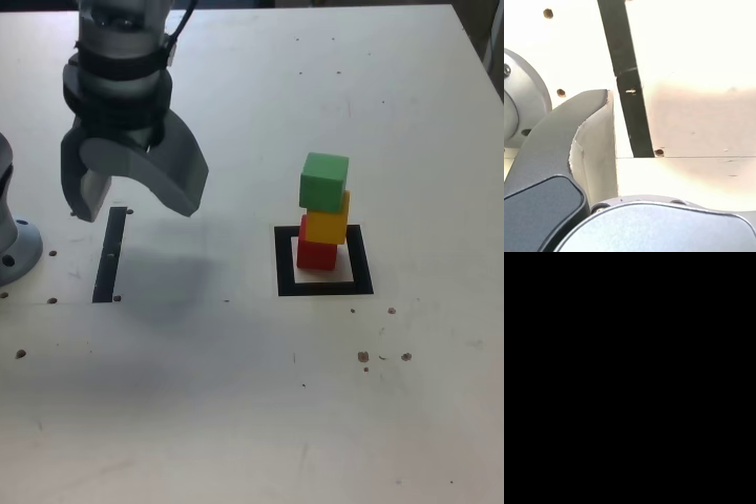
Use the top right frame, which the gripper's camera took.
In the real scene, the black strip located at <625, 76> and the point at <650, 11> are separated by 5 cm, point to point.
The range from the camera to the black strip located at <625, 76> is 21 cm.
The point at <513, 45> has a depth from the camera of 21 cm.
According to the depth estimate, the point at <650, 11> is 18 cm from the camera.
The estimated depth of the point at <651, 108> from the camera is 22 cm.
